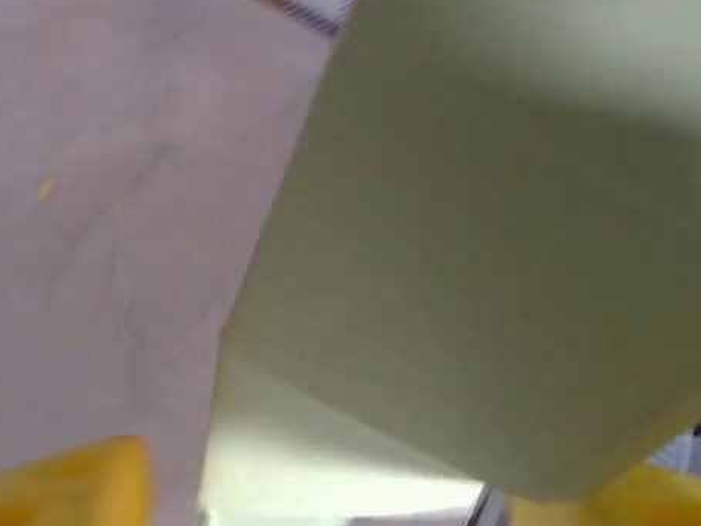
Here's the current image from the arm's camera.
Find the depth of the surface at <307, 476>. Answer: 3.6 in
Which one's nearer, the surface at <643, 474> or the surface at <78, 350>? Answer: the surface at <643, 474>
Can you see whether the surface at <167, 394> or the surface at <615, 440> is farther from the camera? Answer: the surface at <167, 394>
What's the 3D distance the surface at <78, 350> to the surface at <71, 322>? Answer: 0.9 in
